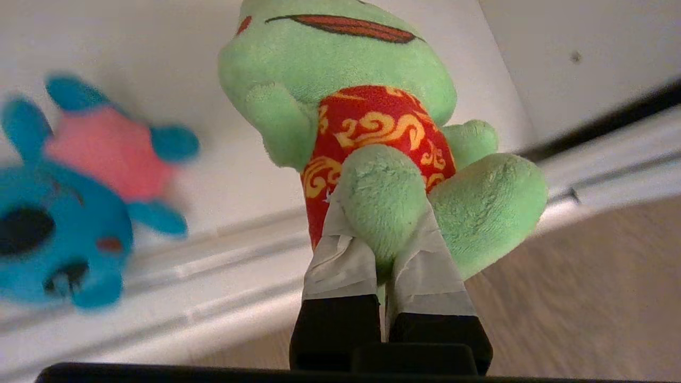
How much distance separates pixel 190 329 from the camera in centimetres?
35.6

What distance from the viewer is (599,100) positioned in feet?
1.298

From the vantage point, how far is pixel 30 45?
0.376 m

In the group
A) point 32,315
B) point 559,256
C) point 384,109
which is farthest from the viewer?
point 559,256

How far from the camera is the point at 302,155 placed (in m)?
0.185

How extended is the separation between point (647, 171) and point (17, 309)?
0.679 meters

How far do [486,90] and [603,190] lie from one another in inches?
8.17

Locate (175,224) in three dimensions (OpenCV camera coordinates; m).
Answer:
(-0.164, 0.030, 0.344)

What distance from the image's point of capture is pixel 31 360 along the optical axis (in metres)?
0.318

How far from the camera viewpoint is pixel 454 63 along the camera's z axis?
0.514 m

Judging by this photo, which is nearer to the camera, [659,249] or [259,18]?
[259,18]

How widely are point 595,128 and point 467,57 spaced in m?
0.203

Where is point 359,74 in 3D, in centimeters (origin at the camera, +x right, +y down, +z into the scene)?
(1.1, -6.7, 19.2)

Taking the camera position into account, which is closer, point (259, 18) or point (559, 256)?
point (259, 18)

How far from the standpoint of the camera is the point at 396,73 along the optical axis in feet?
0.647

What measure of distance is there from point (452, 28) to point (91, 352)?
61.3 cm

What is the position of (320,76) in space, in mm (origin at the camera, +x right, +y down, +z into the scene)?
(-11, -65, 190)

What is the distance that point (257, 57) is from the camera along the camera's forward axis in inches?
7.16

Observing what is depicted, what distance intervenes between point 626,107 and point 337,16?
1.164 feet

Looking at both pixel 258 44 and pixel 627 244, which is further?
pixel 627 244

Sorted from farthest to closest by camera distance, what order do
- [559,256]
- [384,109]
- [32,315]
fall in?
[559,256], [32,315], [384,109]

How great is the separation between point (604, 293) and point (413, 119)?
0.604m

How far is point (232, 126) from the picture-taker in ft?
1.327
